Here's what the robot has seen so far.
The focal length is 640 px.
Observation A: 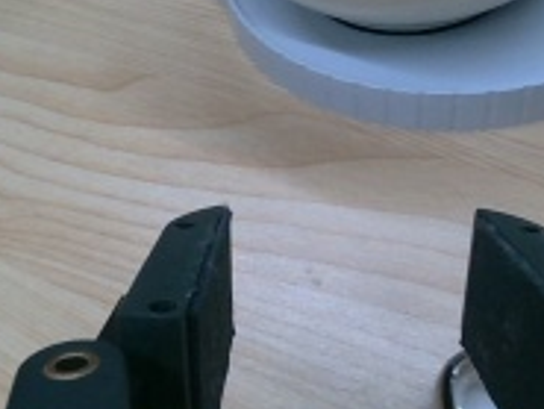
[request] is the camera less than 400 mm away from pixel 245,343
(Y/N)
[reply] Y
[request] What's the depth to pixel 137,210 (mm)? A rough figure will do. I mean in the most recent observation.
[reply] 199 mm
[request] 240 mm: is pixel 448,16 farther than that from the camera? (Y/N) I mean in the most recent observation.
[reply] N
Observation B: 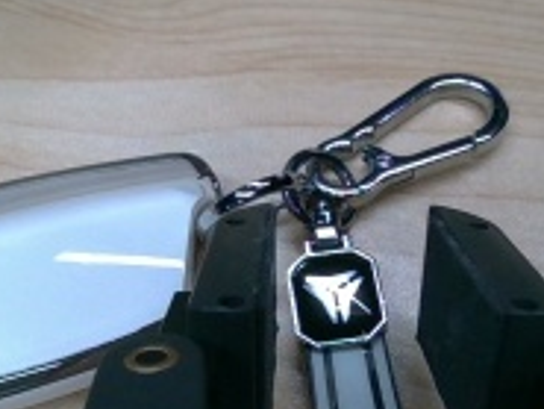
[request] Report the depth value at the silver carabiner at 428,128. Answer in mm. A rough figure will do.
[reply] 139 mm
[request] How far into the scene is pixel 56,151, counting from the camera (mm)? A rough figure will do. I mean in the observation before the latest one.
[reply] 220 mm
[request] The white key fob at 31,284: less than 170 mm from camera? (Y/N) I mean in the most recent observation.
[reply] Y
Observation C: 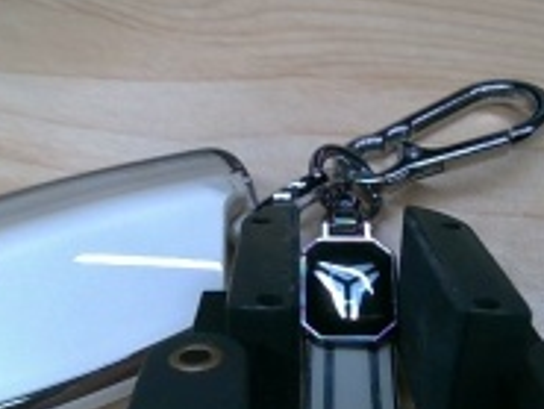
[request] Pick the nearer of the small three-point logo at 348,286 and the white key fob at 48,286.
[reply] the small three-point logo
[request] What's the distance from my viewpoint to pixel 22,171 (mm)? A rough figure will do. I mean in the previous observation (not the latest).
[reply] 141 mm
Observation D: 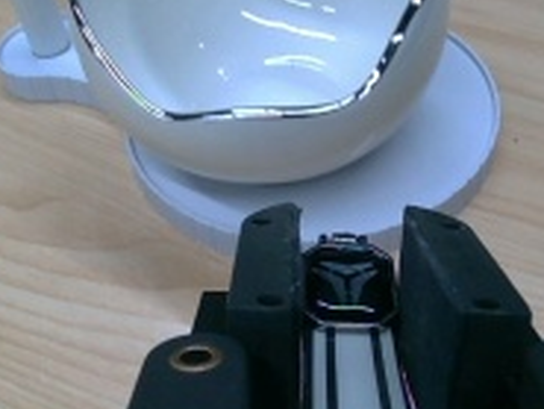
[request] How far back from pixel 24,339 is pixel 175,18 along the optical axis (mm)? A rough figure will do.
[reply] 44 mm
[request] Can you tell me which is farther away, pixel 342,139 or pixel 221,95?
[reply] pixel 221,95
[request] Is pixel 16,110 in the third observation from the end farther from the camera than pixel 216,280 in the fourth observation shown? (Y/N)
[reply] N
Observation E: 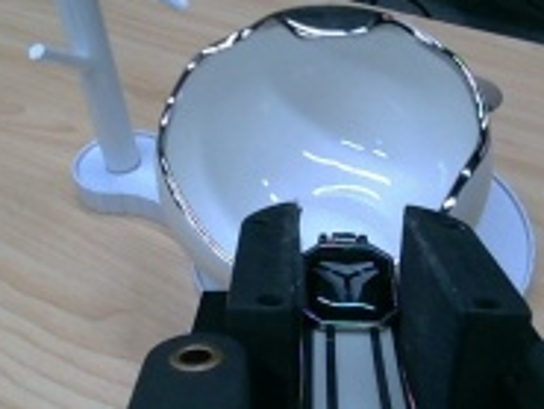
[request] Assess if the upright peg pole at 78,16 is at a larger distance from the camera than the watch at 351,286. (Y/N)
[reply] Y
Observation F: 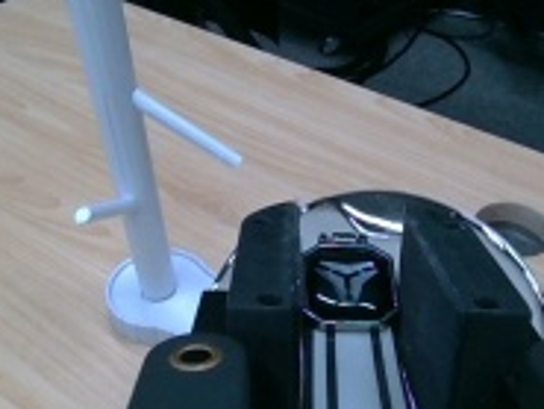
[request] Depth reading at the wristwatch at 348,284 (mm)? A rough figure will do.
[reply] 113 mm
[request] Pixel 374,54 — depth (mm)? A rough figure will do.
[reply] 1793 mm
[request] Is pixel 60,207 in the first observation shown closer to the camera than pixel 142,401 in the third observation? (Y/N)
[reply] N
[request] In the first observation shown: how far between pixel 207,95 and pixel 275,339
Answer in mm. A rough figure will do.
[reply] 98 mm
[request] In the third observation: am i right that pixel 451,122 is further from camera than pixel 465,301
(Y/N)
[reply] Y
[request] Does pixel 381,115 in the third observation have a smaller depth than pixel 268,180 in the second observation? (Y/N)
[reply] N
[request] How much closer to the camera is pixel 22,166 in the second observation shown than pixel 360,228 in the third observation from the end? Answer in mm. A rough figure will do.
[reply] 99 mm
